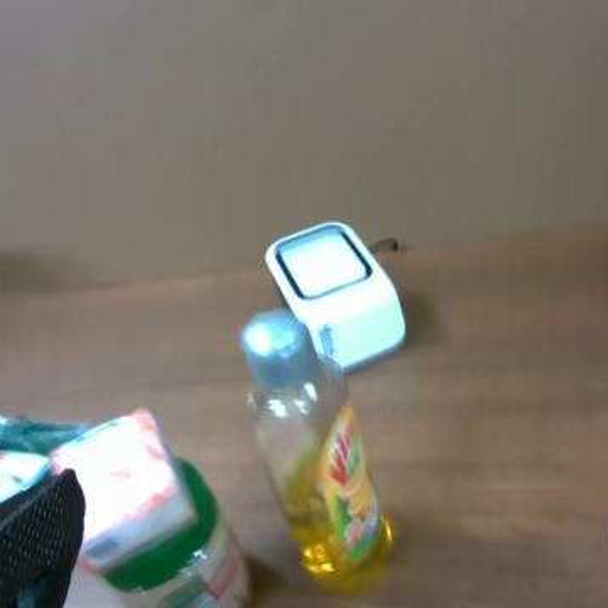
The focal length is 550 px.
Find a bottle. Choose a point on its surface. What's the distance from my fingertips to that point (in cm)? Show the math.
Where the fingertips would meet: at (346, 504), depth ≈ 9.5 cm
Bottle: at (298, 399), depth ≈ 25.1 cm
Forward = object depth - fingertip depth = 25.1 - 9.5 = 15.6 cm
Right of the fingertips ≈ -2.2 cm
Down from the fingertips ≈ 0.9 cm
Distance = √(forward² + right² + down²) = √(15.6² + (-2.2)² + 0.9²) = 15.8 cm
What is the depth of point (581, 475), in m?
0.34
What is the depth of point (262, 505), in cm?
37.2
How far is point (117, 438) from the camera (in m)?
0.29
